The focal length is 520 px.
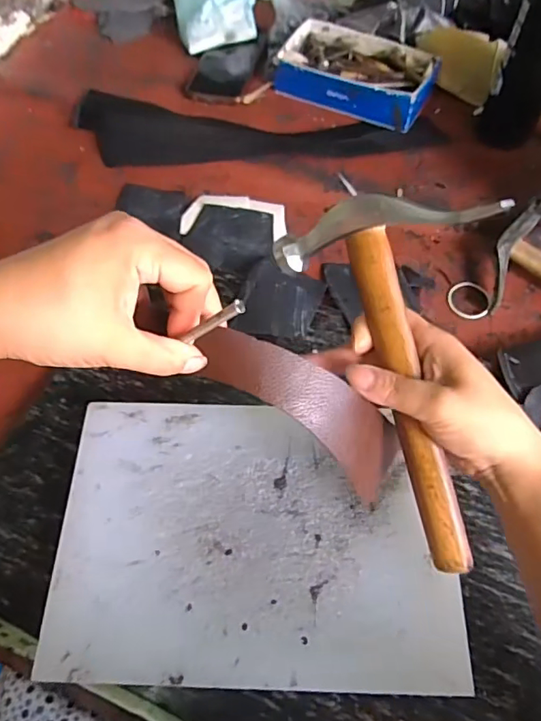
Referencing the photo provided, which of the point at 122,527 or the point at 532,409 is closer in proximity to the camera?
the point at 122,527

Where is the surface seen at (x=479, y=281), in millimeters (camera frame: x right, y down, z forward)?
(222, -84, 557)

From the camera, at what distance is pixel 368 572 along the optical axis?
381mm

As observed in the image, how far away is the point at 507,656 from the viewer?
374 millimetres

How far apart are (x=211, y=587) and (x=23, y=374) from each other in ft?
0.93

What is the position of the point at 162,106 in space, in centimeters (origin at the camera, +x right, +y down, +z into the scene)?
(-13.9, -32.7, 67.5)

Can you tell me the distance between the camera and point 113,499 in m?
0.41

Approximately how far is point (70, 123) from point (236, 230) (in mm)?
273

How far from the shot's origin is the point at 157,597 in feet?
1.23

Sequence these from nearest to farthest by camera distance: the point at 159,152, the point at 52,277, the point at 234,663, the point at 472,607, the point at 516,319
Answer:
the point at 52,277, the point at 234,663, the point at 472,607, the point at 516,319, the point at 159,152

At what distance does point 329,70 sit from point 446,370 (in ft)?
1.66

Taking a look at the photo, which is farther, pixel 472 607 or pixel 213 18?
pixel 213 18

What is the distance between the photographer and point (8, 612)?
396 mm

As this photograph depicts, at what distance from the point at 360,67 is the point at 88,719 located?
737mm

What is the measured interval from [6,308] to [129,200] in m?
0.41

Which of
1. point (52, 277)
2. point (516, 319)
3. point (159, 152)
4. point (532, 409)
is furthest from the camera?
point (159, 152)

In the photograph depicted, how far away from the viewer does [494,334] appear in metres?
0.52

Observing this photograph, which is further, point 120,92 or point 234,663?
point 120,92

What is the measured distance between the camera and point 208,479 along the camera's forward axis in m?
0.41

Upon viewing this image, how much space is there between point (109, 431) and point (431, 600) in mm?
278

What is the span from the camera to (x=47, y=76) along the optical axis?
0.69 metres

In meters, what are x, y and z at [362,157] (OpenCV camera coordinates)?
(0.108, -0.240, 0.620)

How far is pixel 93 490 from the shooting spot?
16.09 inches
